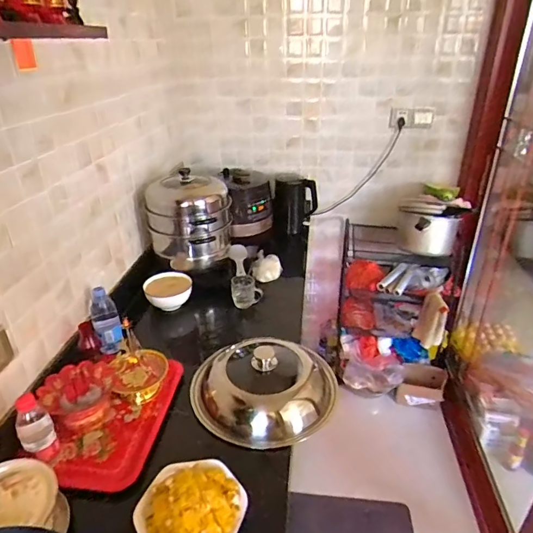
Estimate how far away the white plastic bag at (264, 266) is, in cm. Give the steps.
Edges: (261, 249), (261, 283)
Physical size ≈ 12.7 cm
Size in pixels = 283 - 249 = 34 px
Focal length ≈ 420 px
Depth = focal length * physical size / size in pixels = 420 * 12.7 / 34 = 156.9 cm
